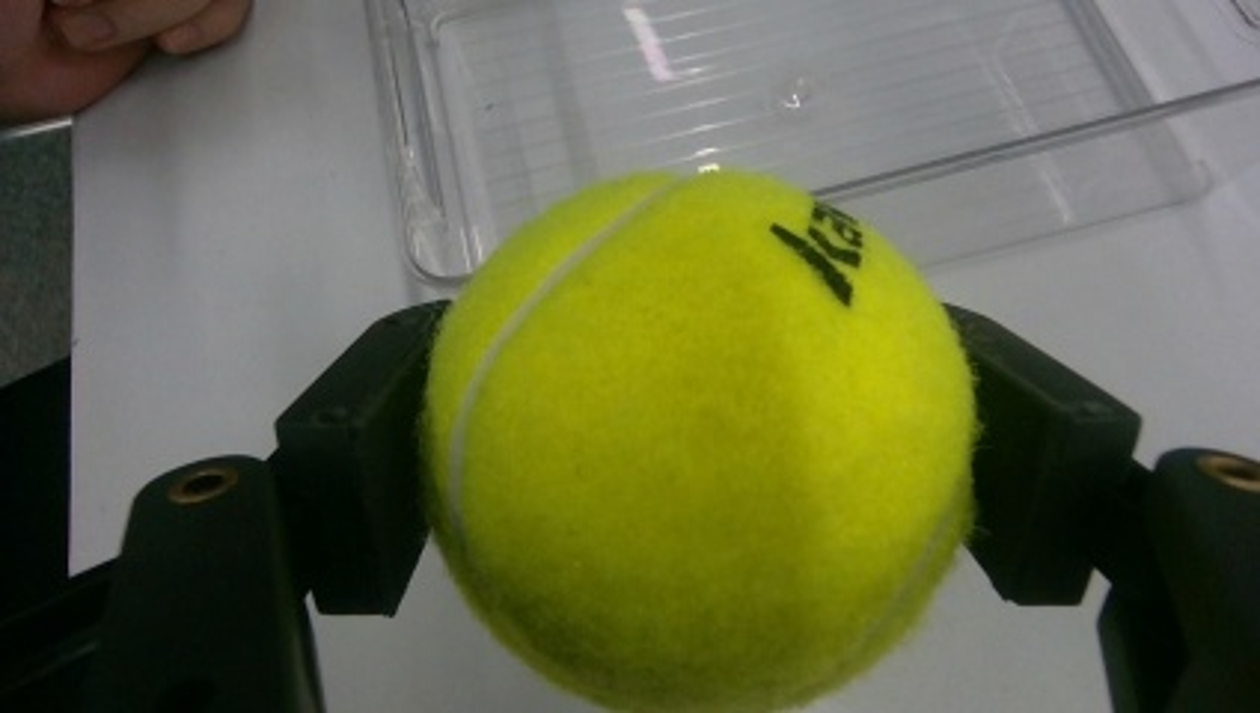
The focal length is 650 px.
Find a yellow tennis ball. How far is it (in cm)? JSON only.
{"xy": [696, 426], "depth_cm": 6.4}
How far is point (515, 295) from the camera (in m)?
0.074
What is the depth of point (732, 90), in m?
0.244
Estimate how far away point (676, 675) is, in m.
0.065
